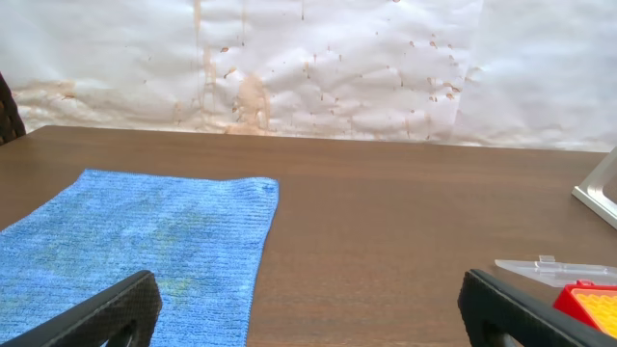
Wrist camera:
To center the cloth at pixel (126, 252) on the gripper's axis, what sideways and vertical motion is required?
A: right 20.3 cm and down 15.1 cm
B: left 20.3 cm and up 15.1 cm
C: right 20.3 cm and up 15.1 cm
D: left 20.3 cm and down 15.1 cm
D
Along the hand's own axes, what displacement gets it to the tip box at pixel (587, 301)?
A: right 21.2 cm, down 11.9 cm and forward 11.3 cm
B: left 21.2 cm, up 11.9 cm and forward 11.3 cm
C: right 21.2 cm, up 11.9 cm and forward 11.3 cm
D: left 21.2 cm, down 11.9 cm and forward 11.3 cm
A
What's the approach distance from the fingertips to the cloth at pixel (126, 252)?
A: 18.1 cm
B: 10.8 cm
A
